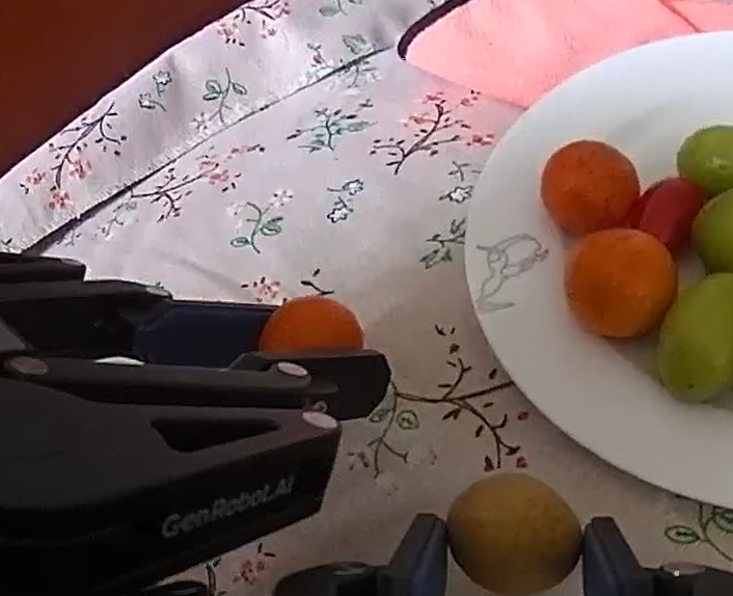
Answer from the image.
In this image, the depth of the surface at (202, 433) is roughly 0.128 meters.
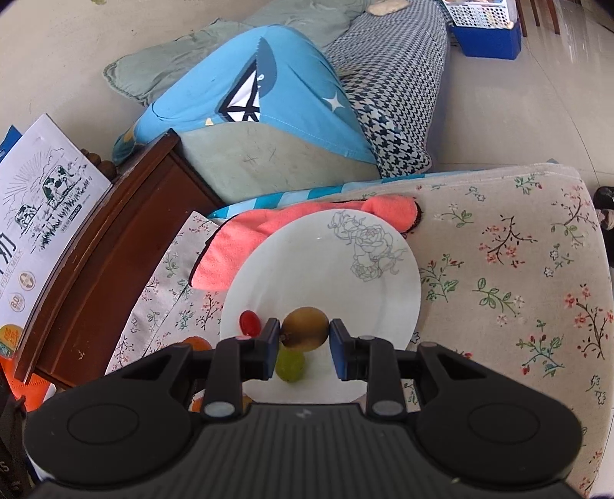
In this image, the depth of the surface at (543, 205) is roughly 0.195 meters.
